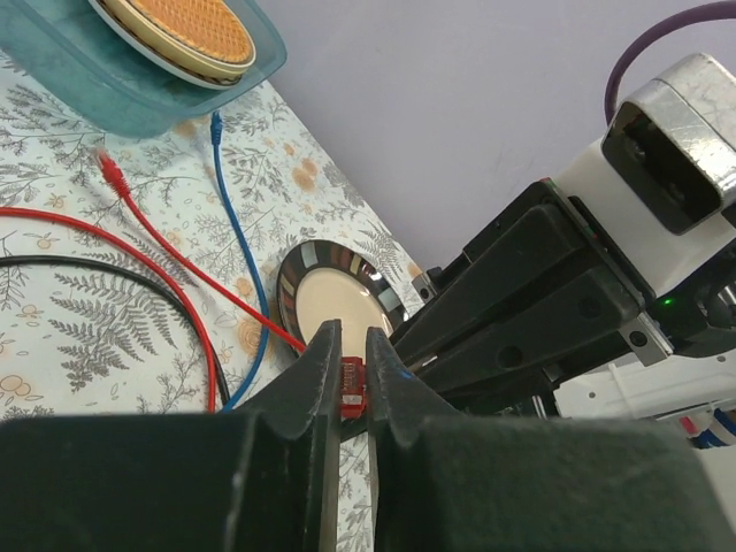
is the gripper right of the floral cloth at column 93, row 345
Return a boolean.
True
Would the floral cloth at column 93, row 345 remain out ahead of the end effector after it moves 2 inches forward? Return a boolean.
True
